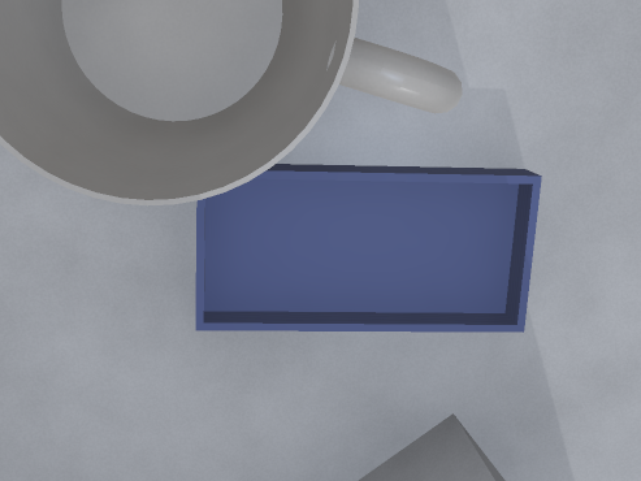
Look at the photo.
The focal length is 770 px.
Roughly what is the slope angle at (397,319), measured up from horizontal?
87°
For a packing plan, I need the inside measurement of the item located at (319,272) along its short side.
4 centimeters
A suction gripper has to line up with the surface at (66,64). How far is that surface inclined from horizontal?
80°
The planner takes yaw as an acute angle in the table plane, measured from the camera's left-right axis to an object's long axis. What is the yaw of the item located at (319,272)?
3°
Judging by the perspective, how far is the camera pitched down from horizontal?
73°
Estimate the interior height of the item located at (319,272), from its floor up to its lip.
1 centimeter
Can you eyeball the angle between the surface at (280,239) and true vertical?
90°
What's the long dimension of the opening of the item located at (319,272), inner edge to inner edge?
9 centimeters
